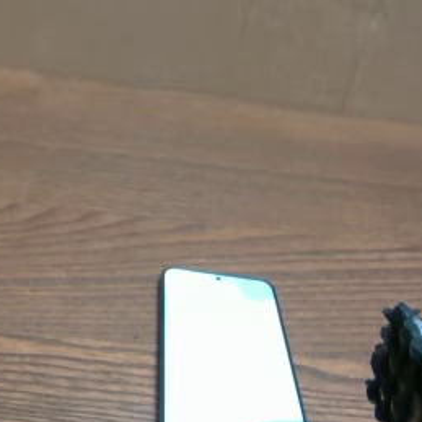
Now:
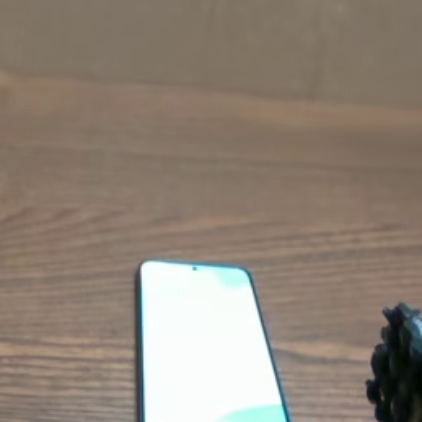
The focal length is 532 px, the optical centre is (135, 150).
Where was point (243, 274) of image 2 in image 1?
[267, 287]
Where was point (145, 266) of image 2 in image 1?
[169, 273]
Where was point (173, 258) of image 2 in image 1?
[197, 266]
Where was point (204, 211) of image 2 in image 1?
[229, 220]
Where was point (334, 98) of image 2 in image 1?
[363, 114]
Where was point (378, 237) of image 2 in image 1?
[405, 257]
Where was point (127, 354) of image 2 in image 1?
[148, 360]
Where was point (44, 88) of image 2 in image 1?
[73, 90]
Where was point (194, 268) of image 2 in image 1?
[218, 277]
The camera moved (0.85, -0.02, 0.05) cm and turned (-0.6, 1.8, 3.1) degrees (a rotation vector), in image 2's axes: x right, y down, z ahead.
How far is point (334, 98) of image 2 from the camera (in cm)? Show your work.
In image 1: (363, 114)
Lens distortion: small
Corrected for the turn = (363, 114) rotated by (0.6, -1.8, -3.1) degrees = (341, 97)
Disparity in x = 341 - 334 = 7 px, too small to triangulate
Estimated depth ≈ 66.3 cm
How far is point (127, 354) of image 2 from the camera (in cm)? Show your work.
In image 1: (148, 360)
Lens distortion: small
Corrected for the turn = (148, 360) rotated by (0.6, -1.8, -3.1) degrees = (142, 353)
Disparity in x = 142 - 127 = 15 px
Pixels from centre = 142 - 135 = 7 px
Depth = (focal length · move right - pixels from centre · move ahead) / disparity = (532 · 0.85 - 7 · 0.05) / 15 = (452.2 - 0.35) / 15 = 451.85 / 15 = 30.1 cm
